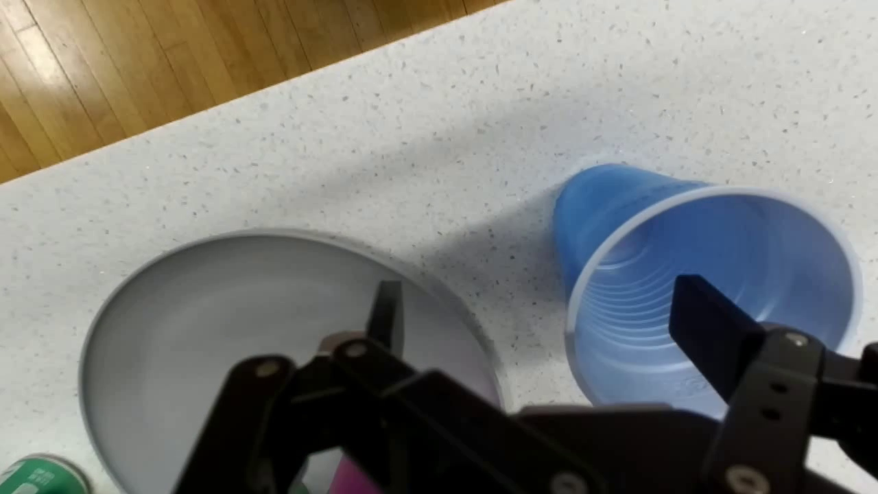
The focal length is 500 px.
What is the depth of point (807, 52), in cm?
23.8
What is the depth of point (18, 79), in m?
1.11
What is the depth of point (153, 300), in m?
0.29
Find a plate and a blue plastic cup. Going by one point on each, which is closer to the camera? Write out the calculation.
Plate: pixel (245, 296), depth ≈ 29.3 cm
Blue plastic cup: pixel (687, 215), depth ≈ 23.6 cm
Depths: 23.6 < 29.3
Closer to the camera: blue plastic cup
